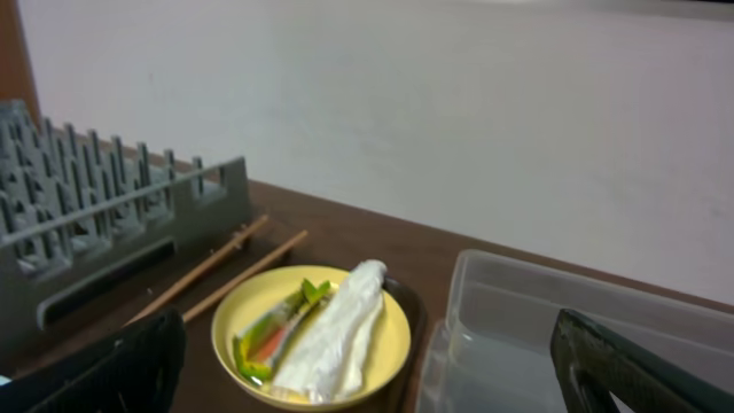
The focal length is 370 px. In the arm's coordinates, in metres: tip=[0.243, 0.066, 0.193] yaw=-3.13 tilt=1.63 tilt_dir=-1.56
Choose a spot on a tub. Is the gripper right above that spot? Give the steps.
Tub: at (517, 333)
Where the gripper would land: below the picture
Offset right in the picture: about 0.168 m
Offset up in the picture: about 0.223 m
Picture right, in the arm's axes = (cos(yaw), sin(yaw)) = (cos(-3.13), sin(-3.13)) = (-1.000, -0.012)
Picture up, in the arm's axes = (-sin(yaw), cos(yaw)) = (0.012, -1.000)
Move = offset right * picture right + offset up * picture up = 0.168 * (-1.000, -0.012) + 0.223 * (0.012, -1.000) = (-0.165, -0.225) m
Target = tip + move = (0.243, 0.066) + (-0.165, -0.225) = (0.078, -0.159) m
Distance to move = sqrt((-0.165)^2 + (-0.225)^2) = 0.279 m
Lined up (within 0.02 m)? 0.279 >= 0.02, so no
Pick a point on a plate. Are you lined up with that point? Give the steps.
Plate: at (390, 333)
Where the gripper would land: below the picture
Offset right in the picture: about 0.042 m
Offset up in the picture: about 0.227 m
Picture right, in the arm's axes = (cos(yaw), sin(yaw)) = (cos(-3.13), sin(-3.13)) = (-1.000, -0.012)
Picture up, in the arm's axes = (-sin(yaw), cos(yaw)) = (0.012, -1.000)
Move = offset right * picture right + offset up * picture up = 0.042 * (-1.000, -0.012) + 0.227 * (0.012, -1.000) = (-0.039, -0.228) m
Target = tip + move = (0.243, 0.066) + (-0.039, -0.228) = (0.204, -0.162) m
Distance to move = sqrt((-0.039)^2 + (-0.228)^2) = 0.231 m
Lined up (within 0.02 m)? 0.231 >= 0.02, so no
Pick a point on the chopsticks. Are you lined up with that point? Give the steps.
Chopsticks: at (210, 262)
Where the gripper would land: below the picture
Offset right in the picture: about -0.168 m
Offset up in the picture: about 0.308 m
Picture right, in the arm's axes = (cos(yaw), sin(yaw)) = (cos(-3.13), sin(-3.13)) = (-1.000, -0.012)
Picture up, in the arm's axes = (-sin(yaw), cos(yaw)) = (0.012, -1.000)
Move = offset right * picture right + offset up * picture up = -0.168 * (-1.000, -0.012) + 0.308 * (0.012, -1.000) = (0.172, -0.306) m
Target = tip + move = (0.243, 0.066) + (0.172, -0.306) = (0.415, -0.240) m
Distance to move = sqrt(0.172^2 + (-0.306)^2) = 0.351 m
Lined up (within 0.02 m)? 0.351 >= 0.02, so no
